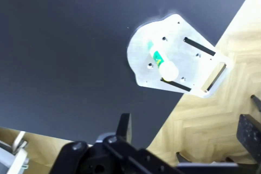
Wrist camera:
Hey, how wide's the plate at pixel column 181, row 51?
17.6 centimetres.
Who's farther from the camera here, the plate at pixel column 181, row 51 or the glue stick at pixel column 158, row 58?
The plate.
